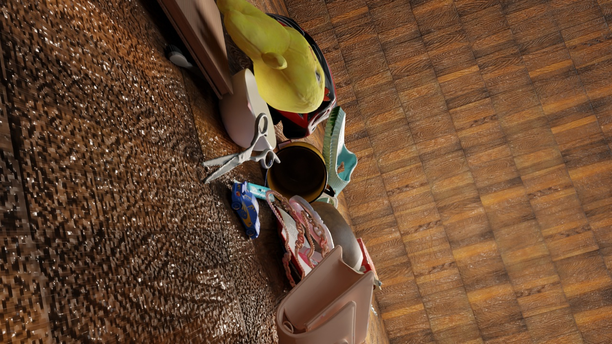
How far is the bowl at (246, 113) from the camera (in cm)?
60.1
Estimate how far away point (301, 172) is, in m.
0.710
